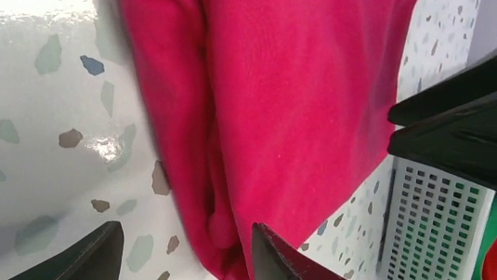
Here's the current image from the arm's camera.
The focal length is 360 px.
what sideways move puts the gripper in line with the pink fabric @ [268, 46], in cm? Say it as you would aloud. Right four centimetres.
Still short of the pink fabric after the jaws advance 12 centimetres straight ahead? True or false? False.
